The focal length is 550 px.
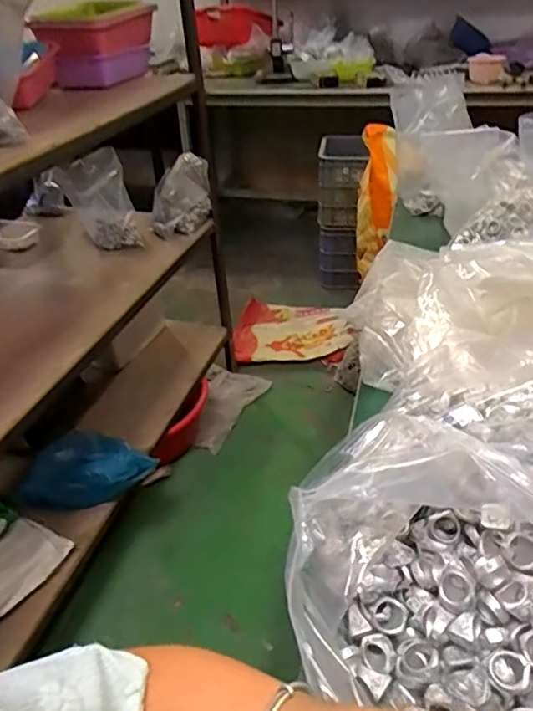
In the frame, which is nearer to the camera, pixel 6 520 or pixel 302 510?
pixel 302 510

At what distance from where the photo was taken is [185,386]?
1547 mm

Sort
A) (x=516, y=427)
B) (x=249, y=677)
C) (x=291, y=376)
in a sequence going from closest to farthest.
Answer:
(x=249, y=677) → (x=516, y=427) → (x=291, y=376)

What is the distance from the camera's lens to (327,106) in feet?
8.074

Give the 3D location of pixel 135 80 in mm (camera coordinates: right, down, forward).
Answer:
(-318, -668, 1350)

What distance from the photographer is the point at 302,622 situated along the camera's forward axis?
40.5cm

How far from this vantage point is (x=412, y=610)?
1.426 ft

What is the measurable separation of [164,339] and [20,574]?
0.847m

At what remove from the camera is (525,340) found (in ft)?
2.232

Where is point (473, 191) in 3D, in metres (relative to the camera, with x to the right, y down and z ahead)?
(0.416, -0.330, 1.116)

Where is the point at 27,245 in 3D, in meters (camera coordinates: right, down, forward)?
(-0.618, -0.285, 1.437)

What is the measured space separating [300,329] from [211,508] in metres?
0.775

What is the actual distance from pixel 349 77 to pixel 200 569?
1850mm

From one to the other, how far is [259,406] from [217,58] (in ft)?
4.847

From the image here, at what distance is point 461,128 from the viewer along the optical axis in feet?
3.806

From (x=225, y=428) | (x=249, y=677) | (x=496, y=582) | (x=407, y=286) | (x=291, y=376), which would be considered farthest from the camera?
(x=291, y=376)

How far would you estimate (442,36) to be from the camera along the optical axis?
7.726 feet

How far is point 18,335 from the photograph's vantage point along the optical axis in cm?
110.0

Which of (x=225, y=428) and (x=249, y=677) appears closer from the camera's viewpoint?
(x=249, y=677)

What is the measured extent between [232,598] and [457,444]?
1.145m

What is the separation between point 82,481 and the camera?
121.4 centimetres

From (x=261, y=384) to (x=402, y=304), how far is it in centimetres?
115.6

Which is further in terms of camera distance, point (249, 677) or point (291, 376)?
point (291, 376)
